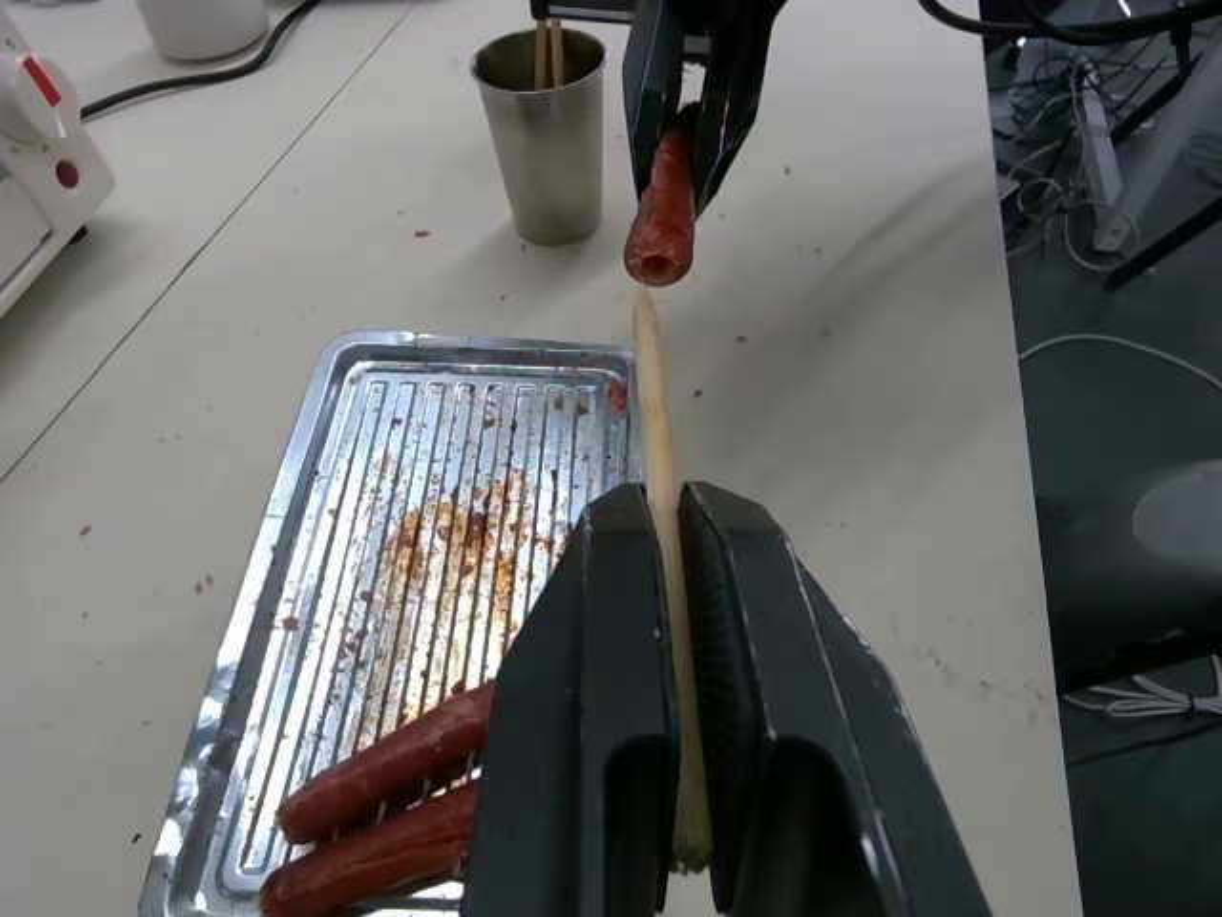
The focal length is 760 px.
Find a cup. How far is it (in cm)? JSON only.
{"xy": [541, 132], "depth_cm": 33.2}
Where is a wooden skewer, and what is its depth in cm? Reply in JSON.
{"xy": [657, 430], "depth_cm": 12.1}
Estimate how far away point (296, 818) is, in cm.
21.3
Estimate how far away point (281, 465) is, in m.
0.304
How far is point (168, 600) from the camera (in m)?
0.270
